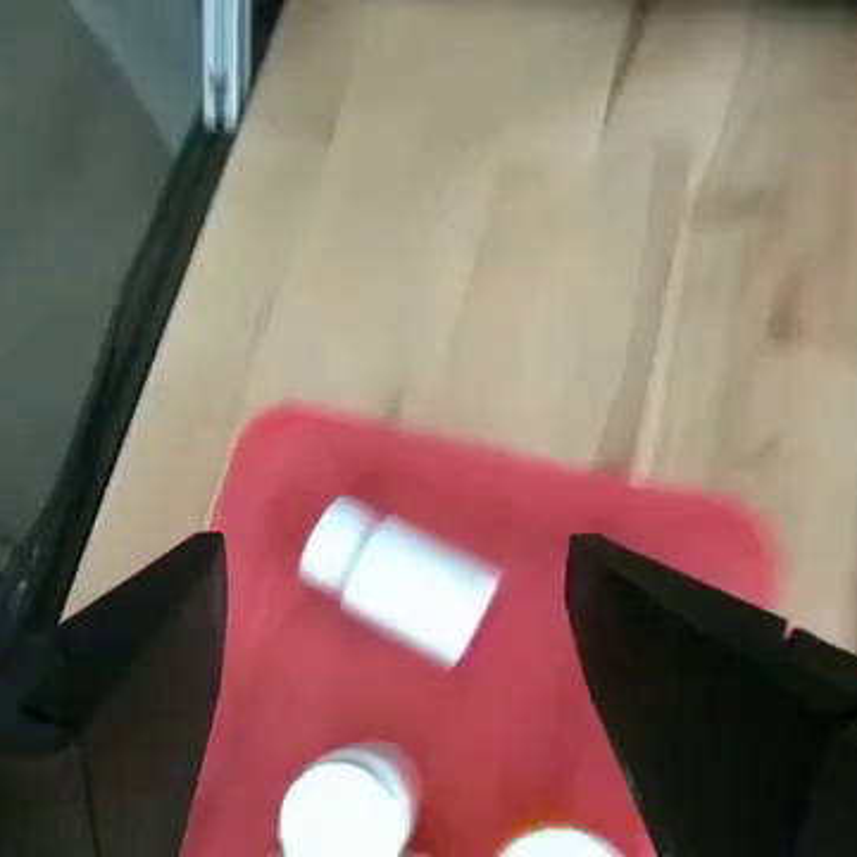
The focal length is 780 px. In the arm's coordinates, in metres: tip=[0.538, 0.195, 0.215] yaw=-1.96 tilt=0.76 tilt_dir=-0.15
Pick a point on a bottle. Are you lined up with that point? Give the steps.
Bottle: pixel (408, 582)
Spot straight below the gripper: (485, 668)
Gap right in the image ≈ -0.025 m
Gap up in the image ≈ 0.029 m
Image right, in the arm's axes = (cos(yaw), sin(yaw)) = (cos(-1.96), sin(-1.96)) = (-0.379, -0.925)
Image up, in the arm's axes = (-sin(yaw), cos(yaw)) = (0.925, -0.379)
Move = gap right × image right + gap up × image up = -0.025 × (-0.379, -0.925) + 0.029 × (0.925, -0.379) = (0.036, 0.012) m
New position = tip + move = (0.538, 0.195) + (0.036, 0.012) = (0.574, 0.207) m
Length of the move = √(0.036² + 0.012²) = 0.038 m
Lined up (within 0.02 m)? 0.038 ≥ 0.02, so no
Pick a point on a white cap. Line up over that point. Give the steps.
White cap: pixel (346, 524)
Spot straight below the gripper: (485, 668)
Gap right in the image ≈ -0.047 m
Gap up in the image ≈ 0.052 m
Image right, in the arm's axes = (cos(yaw), sin(yaw)) = (cos(-1.96), sin(-1.96)) = (-0.379, -0.925)
Image up, in the arm's axes = (-sin(yaw), cos(yaw)) = (0.925, -0.379)
Move = gap right × image right + gap up × image up = -0.047 × (-0.379, -0.925) + 0.052 × (0.925, -0.379) = (0.066, 0.024) m
New position = tip + move = (0.538, 0.195) + (0.066, 0.024) = (0.604, 0.219) m
Length of the move = √(0.066² + 0.024²) = 0.070 m
Lined up to begin with (within 0.02 m)? 0.070 ≥ 0.02, so no
